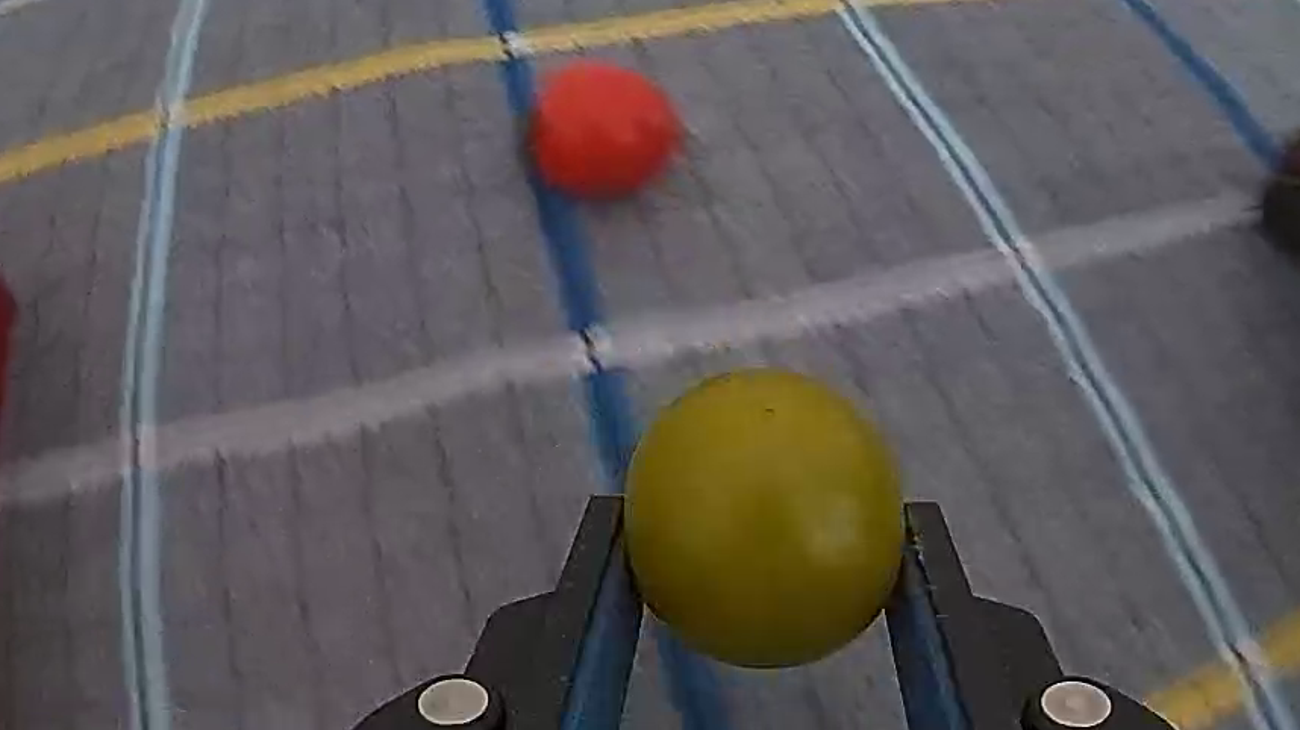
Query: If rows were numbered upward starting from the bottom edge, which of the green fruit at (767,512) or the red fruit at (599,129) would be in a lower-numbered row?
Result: the green fruit
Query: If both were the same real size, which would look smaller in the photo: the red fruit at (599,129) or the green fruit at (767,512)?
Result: the red fruit
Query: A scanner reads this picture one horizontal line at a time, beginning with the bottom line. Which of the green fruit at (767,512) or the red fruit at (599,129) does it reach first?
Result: the green fruit
